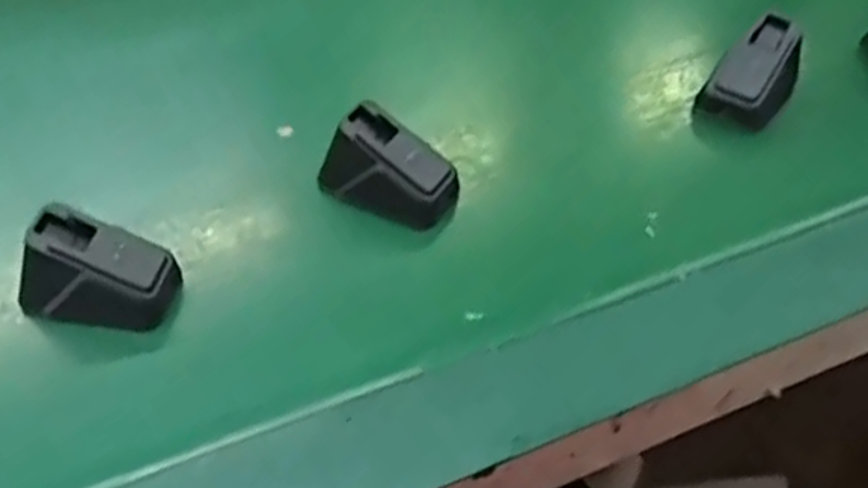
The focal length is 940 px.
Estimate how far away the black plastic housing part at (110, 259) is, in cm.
43.4
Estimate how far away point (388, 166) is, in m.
0.468
